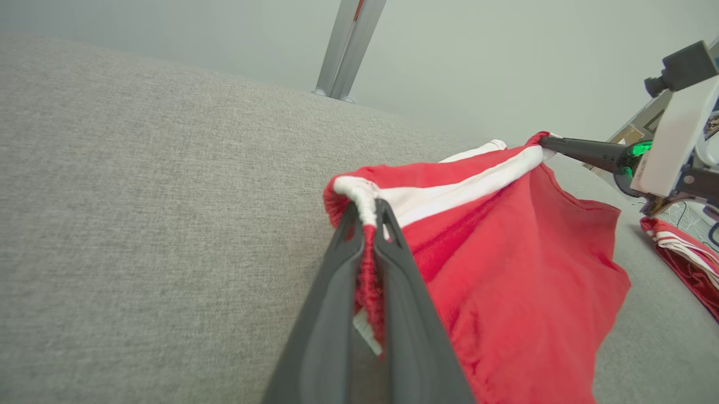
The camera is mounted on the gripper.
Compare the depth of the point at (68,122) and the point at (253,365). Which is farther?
the point at (68,122)

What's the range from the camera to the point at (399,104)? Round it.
26 in

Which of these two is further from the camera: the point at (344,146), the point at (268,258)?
the point at (344,146)

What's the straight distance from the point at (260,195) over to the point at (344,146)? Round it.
4 in

